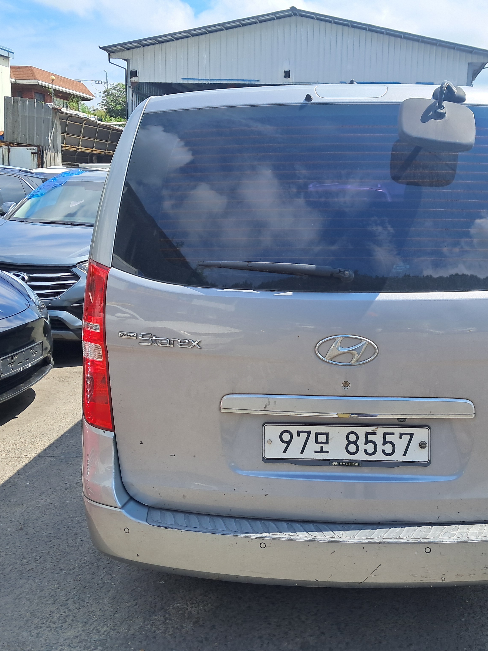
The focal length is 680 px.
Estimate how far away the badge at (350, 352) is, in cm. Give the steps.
Opposite edges: (315, 350), (378, 350)
Real span ≈ 19.4 cm
Apparent span = 378 - 315 = 63 px
Depth = focal length * real span / apparent span = 680 * 19.4 / 63 = 209.4 cm
